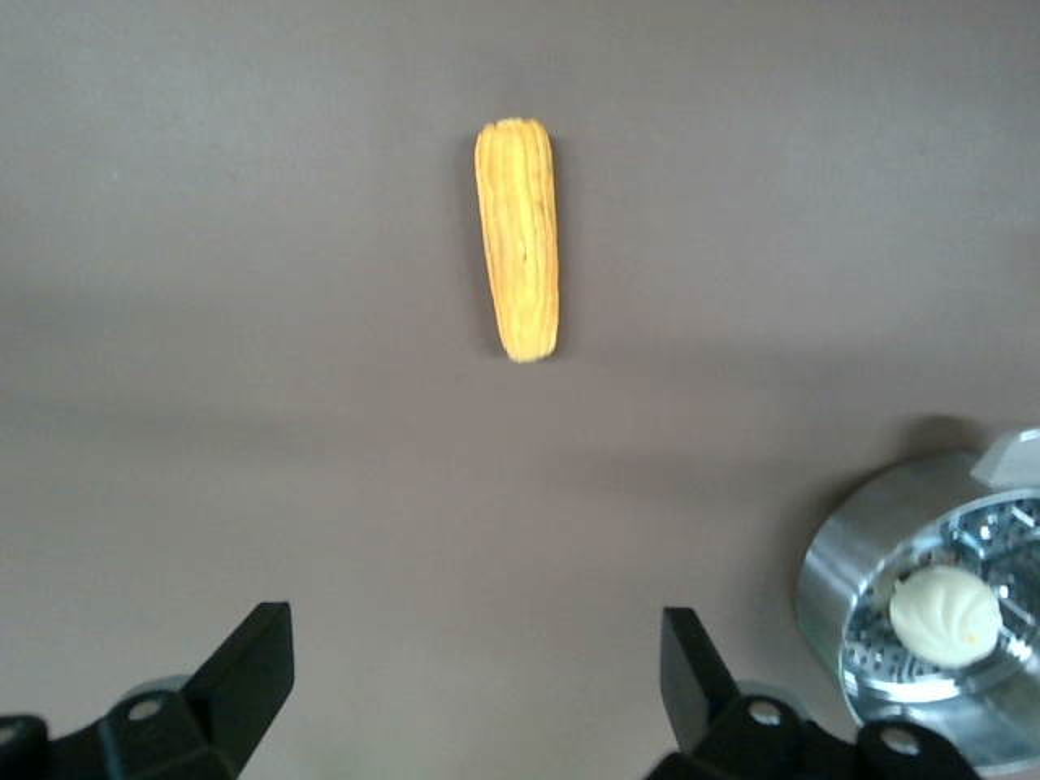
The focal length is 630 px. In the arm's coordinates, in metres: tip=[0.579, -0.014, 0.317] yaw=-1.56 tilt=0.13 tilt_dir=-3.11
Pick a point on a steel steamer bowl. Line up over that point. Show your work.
Steel steamer bowl: pixel (845, 587)
Spot straight below the gripper: (504, 368)
Gap right in the picture ≈ 0.248 m
Gap up in the picture ≈ -0.153 m
Picture right, in the arm's axes = (cos(yaw), sin(yaw)) = (cos(-1.56), sin(-1.56)) = (0.011, -1.000)
Picture up, in the arm's axes = (-sin(yaw), cos(yaw)) = (1.000, 0.011)
Move = gap right * picture right + gap up * picture up = 0.248 * (0.011, -1.000) + (-0.153) * (1.000, 0.011) = (-0.150, -0.250) m
Target = tip + move = (0.579, -0.014) + (-0.150, -0.250) = (0.429, -0.264) m
Distance to move = sqrt((-0.150)^2 + (-0.250)^2) = 0.292 m
Lined up before the move (within 0.02 m)? 0.292 >= 0.02, so no
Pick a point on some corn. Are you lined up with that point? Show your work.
Corn: pixel (520, 239)
Spot straight below the gripper: (504, 368)
Gap right in the picture ≈ 0.013 m
Gap up in the picture ≈ 0.095 m
Picture right, in the arm's axes = (cos(yaw), sin(yaw)) = (cos(-1.56), sin(-1.56)) = (0.011, -1.000)
Picture up, in the arm's axes = (-sin(yaw), cos(yaw)) = (1.000, 0.011)
Move = gap right * picture right + gap up * picture up = 0.013 * (0.011, -1.000) + 0.095 * (1.000, 0.011) = (0.095, -0.012) m
Target = tip + move = (0.579, -0.014) + (0.095, -0.012) = (0.674, -0.026) m
Distance to move = sqrt(0.095^2 + (-0.012)^2) = 0.096 m
Lined up (within 0.02 m)? 0.096 >= 0.02, so no
